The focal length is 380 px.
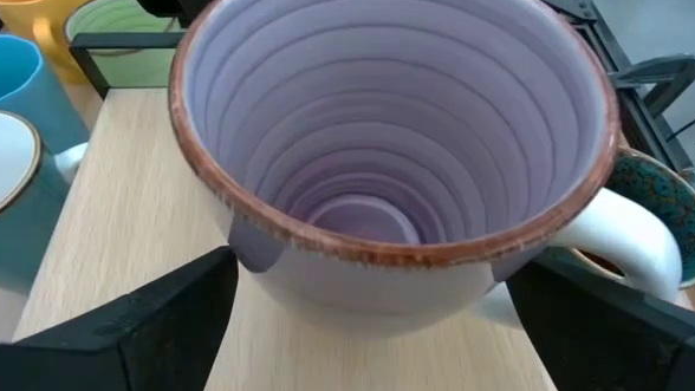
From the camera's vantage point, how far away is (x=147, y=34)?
18.6cm

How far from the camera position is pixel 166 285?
0.078 meters

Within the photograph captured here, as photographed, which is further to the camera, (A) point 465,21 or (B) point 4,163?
(B) point 4,163

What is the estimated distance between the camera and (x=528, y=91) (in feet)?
0.317

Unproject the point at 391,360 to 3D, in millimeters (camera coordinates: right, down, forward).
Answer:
(17, 62, 144)

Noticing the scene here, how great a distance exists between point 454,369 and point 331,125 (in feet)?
0.329

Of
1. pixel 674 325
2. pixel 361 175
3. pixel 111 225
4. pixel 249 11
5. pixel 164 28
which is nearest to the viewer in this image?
pixel 674 325

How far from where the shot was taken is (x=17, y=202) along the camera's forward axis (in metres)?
0.208

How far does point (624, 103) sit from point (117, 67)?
0.473 metres

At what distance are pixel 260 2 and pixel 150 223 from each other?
0.119 m

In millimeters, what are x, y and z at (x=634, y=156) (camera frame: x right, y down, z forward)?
(185, -25, 249)

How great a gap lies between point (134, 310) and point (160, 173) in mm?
130

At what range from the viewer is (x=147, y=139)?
0.631 ft

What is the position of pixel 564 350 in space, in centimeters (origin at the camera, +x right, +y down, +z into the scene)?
(4.7, 3.4, 8.4)

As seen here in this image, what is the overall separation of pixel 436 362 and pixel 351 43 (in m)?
0.117

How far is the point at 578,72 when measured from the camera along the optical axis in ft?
0.275

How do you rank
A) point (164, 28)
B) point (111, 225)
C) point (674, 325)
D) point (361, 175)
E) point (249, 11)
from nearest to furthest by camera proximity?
1. point (674, 325)
2. point (249, 11)
3. point (361, 175)
4. point (111, 225)
5. point (164, 28)

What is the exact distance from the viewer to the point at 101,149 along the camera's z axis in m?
0.188

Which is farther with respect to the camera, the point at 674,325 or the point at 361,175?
the point at 361,175

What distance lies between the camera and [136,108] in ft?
0.666

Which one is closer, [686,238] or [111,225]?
[111,225]

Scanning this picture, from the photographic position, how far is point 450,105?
116 millimetres

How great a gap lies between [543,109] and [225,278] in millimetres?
88
